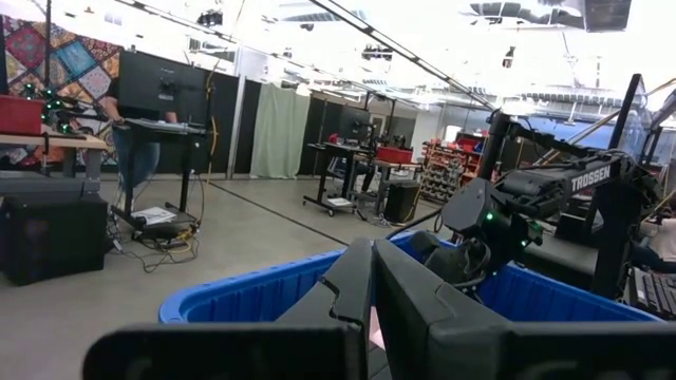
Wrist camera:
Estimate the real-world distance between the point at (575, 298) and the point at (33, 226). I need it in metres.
2.99 metres
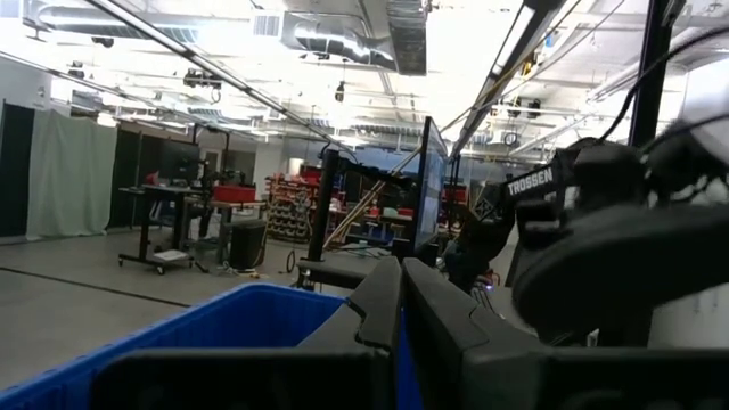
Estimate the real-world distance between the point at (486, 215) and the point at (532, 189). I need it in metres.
0.10 metres
